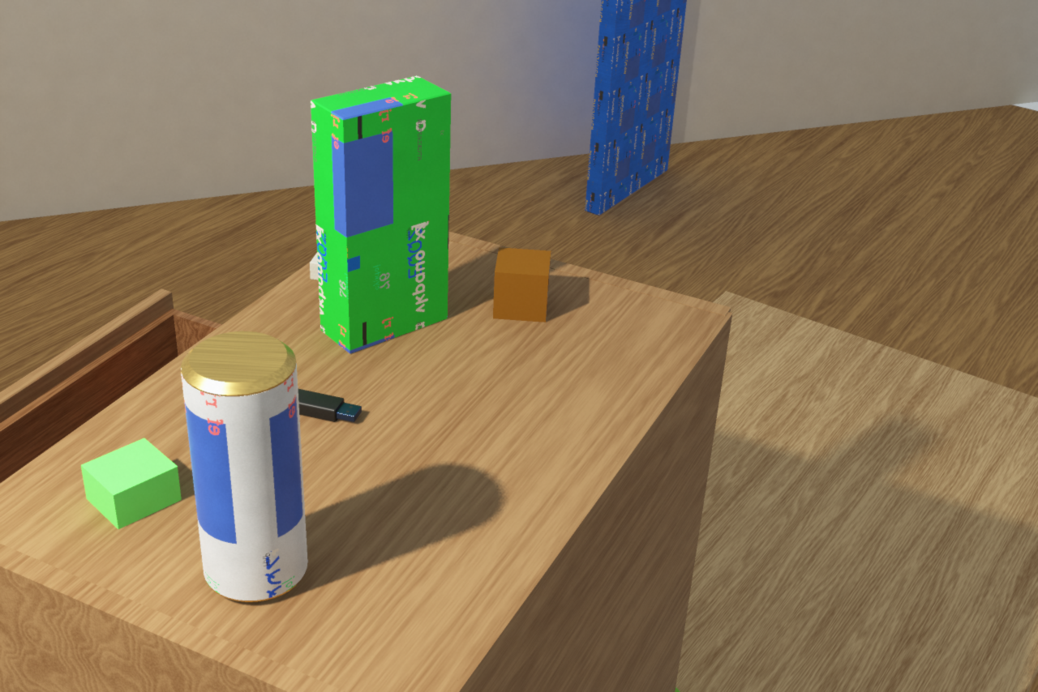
**Question:** Quick check: width of the block at column 131, row 483?
(1) 50 mm (2) 34 mm
**Answer:** 1

**Question:** Estimate the cube at column 521, row 284's real width, not how big it looks in the image.
(1) 37 mm (2) 22 mm
**Answer:** 1

**Question:** How far does the block at column 131, row 483 lie from the point of view of this shot?
(1) 415 mm (2) 1166 mm (3) 696 mm (4) 248 mm
**Answer:** 3

**Question:** Quick check: width of the can?
(1) 33 mm (2) 52 mm
**Answer:** 2

**Question:** From the image, estimate how long the can really is.
(1) 70 mm (2) 139 mm (3) 275 mm
**Answer:** 2

